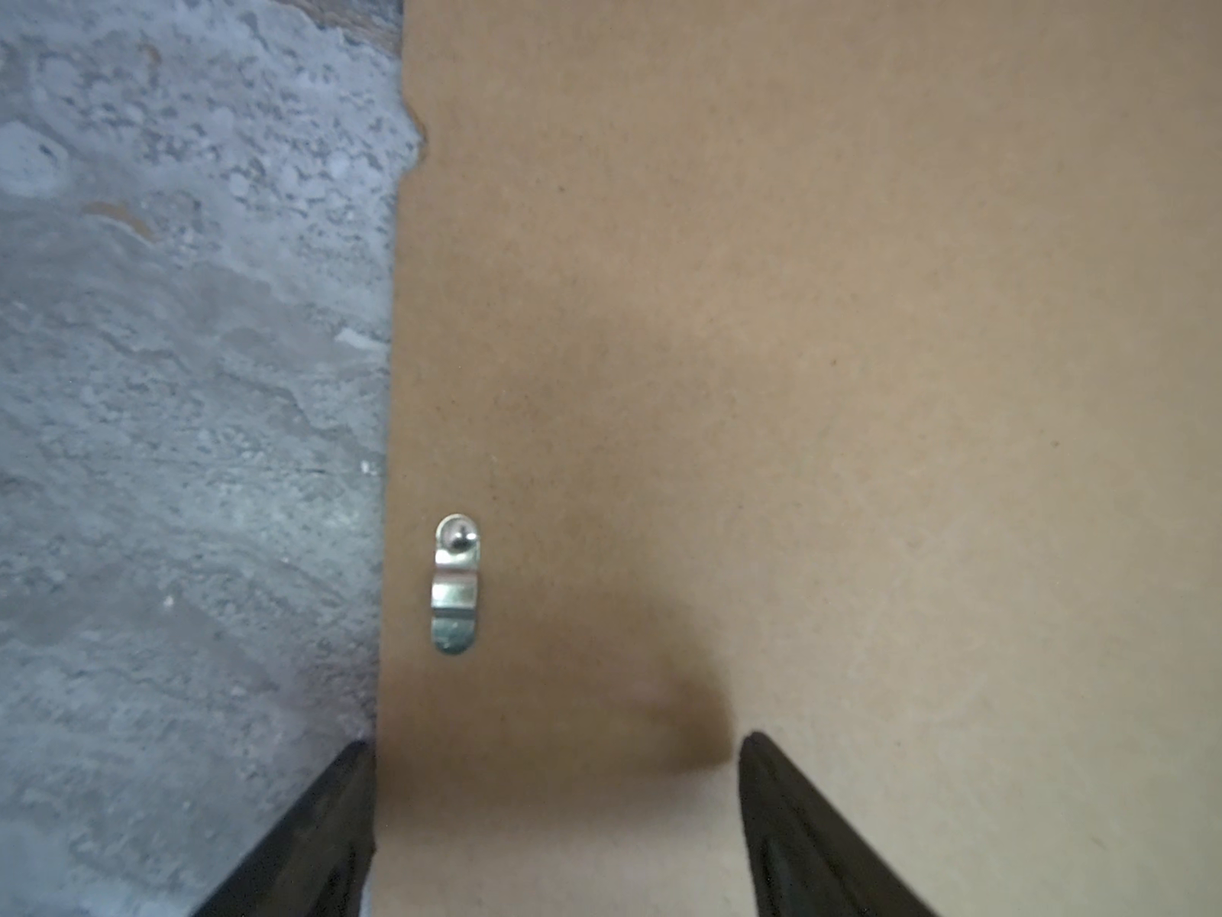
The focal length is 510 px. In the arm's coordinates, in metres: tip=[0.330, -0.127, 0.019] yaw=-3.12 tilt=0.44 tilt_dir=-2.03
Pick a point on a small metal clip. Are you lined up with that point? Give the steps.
Small metal clip: at (457, 536)
Going straight down, the gripper lands at: (549, 755)
Offset right in the image ≈ -0.016 m
Offset up in the image ≈ 0.040 m
Image right, in the arm's axes = (cos(yaw), sin(yaw)) = (cos(-3.12), sin(-3.12)) = (-1.000, -0.022)
Image up, in the arm's axes = (-sin(yaw), cos(yaw)) = (0.022, -1.000)
Move = offset right · image right + offset up · image up = -0.016 · (-1.000, -0.022) + 0.040 · (0.022, -1.000) = (0.017, -0.040) m
New position = tip + move = (0.330, -0.127) + (0.017, -0.040) = (0.347, -0.167) m
Distance to move = √(0.017² + (-0.040)²) = 0.043 m
Lined up (within 0.02 m)? 0.043 ≥ 0.02, so no
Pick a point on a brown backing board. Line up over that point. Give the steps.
Brown backing board: at (849, 288)
Going straight down, the gripper lands at: (549, 755)
Offset right in the image ≈ 0.057 m
Offset up in the image ≈ 0.083 m
Image right, in the arm's axes = (cos(yaw), sin(yaw)) = (cos(-3.12), sin(-3.12)) = (-1.000, -0.022)
Image up, in the arm's axes = (-sin(yaw), cos(yaw)) = (0.022, -1.000)
Move = offset right · image right + offset up · image up = 0.057 · (-1.000, -0.022) + 0.083 · (0.022, -1.000) = (-0.055, -0.084) m
New position = tip + move = (0.330, -0.127) + (-0.055, -0.084) = (0.275, -0.211) m
Distance to move = √((-0.055)² + (-0.084)²) = 0.100 m
Lined up already (within 0.02 m)? 0.100 ≥ 0.02, so no
